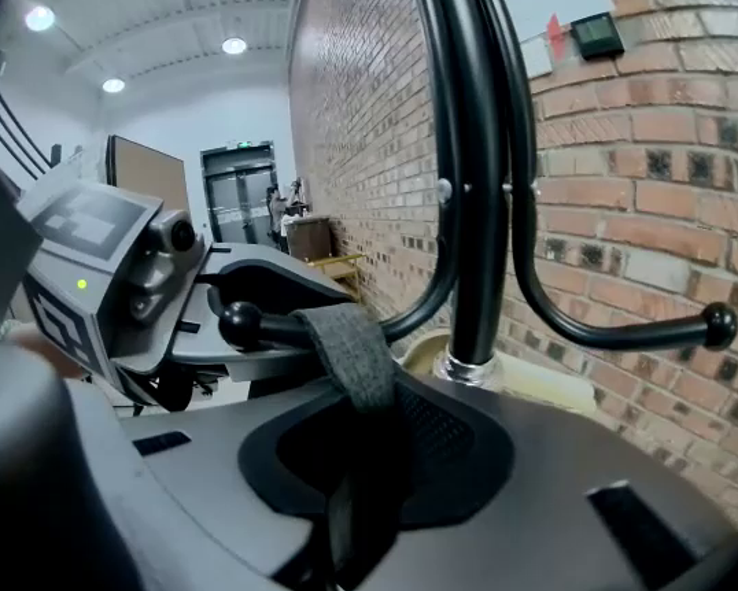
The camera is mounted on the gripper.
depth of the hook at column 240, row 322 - 8.4 cm.
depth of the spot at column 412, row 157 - 66.0 cm.
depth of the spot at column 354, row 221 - 142.6 cm.
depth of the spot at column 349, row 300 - 14.4 cm.
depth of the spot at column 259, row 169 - 415.8 cm.
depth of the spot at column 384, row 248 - 109.4 cm.
